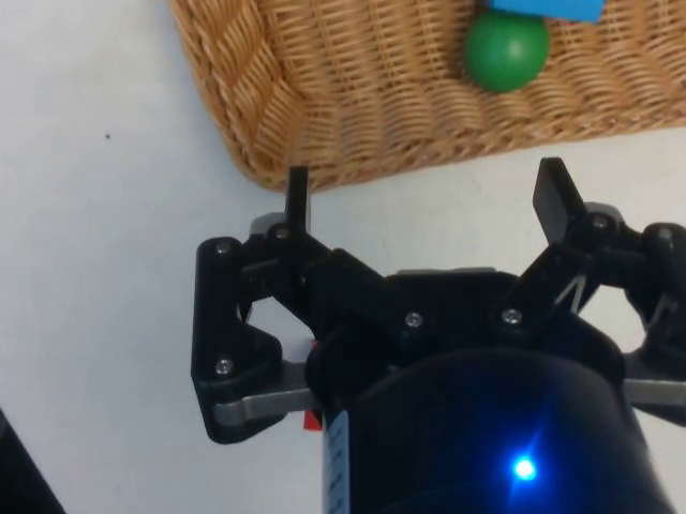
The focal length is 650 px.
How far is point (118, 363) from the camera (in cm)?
50.5
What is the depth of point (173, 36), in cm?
37.2
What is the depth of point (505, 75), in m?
0.336
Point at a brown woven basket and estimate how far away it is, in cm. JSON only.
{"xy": [351, 90], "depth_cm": 37.3}
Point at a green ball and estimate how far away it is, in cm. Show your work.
Location: (506, 48)
Opposite edges: (463, 46), (546, 59)
Size in the image = sqrt((546 - 463)^2 + (59 - 46)^2) = 84 px
Actual size ≈ 4.2 cm
Distance = focal length * actual size / size in the image = 650 * 4.2 / 84 = 32.5 cm
